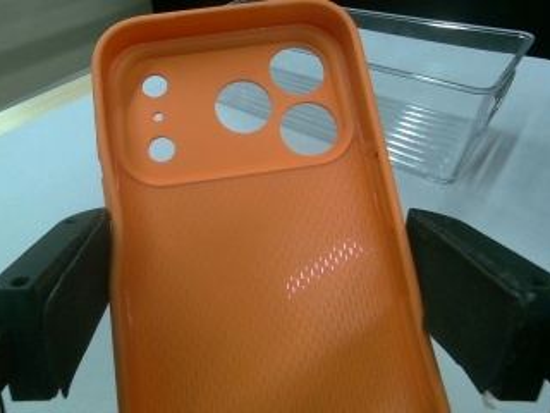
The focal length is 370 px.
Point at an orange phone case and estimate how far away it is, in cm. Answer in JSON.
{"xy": [267, 312], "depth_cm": 8.9}
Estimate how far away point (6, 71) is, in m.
1.349
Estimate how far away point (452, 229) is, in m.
0.076
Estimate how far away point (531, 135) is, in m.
0.294
